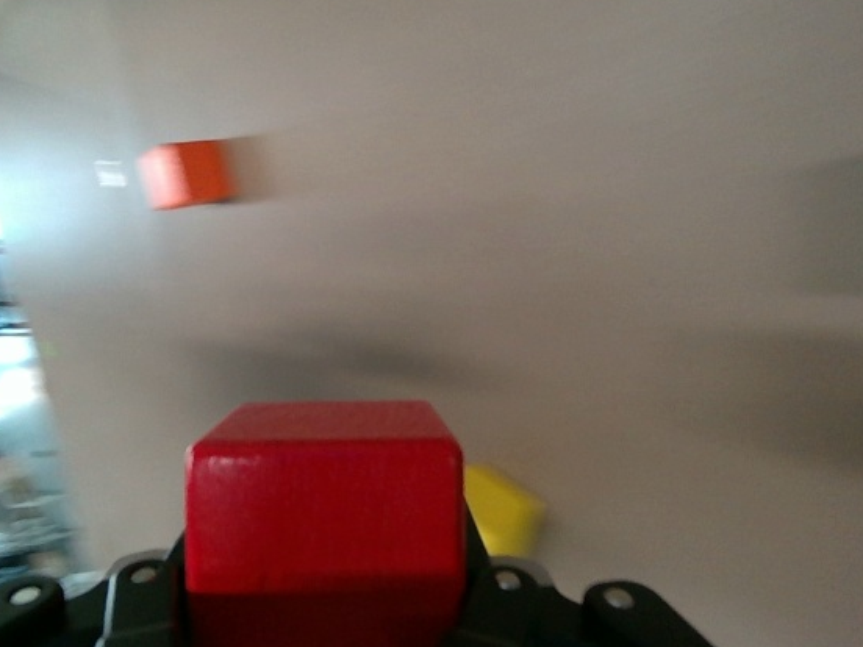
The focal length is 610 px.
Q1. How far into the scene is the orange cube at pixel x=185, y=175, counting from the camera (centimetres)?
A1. It's 50.5 centimetres away.

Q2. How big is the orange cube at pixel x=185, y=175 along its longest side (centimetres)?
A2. It measures roughly 7.7 centimetres.

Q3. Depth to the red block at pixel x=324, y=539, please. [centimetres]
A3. Roughly 11.0 centimetres from the viewpoint.

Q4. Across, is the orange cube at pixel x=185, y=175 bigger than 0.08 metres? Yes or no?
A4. No

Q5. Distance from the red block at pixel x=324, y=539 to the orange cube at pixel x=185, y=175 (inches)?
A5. About 17.7 inches.

